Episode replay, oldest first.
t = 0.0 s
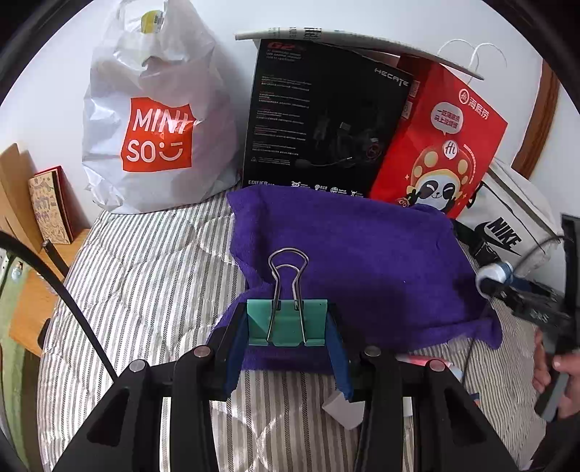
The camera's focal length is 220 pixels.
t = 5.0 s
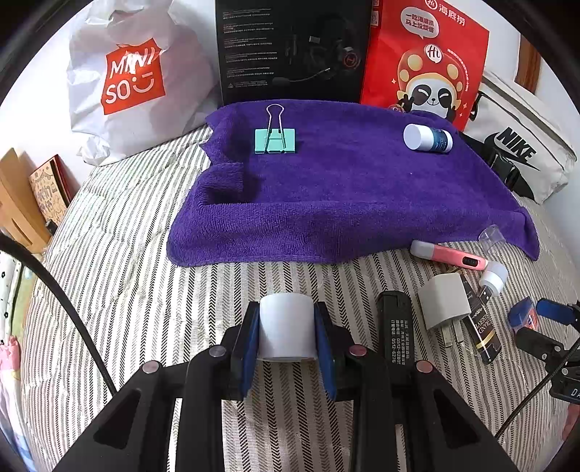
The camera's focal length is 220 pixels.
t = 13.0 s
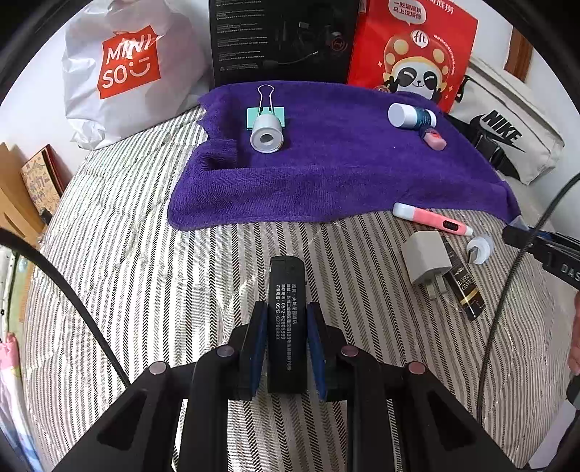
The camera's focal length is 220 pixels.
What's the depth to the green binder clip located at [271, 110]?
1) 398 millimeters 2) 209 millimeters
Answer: 2
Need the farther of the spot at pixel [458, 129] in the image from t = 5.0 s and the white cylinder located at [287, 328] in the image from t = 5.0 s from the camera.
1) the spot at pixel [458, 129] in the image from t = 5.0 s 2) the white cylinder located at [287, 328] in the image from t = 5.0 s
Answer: 1
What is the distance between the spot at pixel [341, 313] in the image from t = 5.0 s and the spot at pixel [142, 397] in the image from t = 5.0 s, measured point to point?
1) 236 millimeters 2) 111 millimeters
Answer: 2
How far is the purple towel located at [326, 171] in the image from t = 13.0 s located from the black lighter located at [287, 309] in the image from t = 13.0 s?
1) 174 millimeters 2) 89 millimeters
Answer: 2
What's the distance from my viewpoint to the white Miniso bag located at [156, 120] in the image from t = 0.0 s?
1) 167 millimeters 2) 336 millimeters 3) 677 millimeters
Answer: 1
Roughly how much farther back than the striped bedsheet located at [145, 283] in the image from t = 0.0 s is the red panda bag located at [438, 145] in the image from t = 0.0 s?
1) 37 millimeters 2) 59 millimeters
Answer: 2
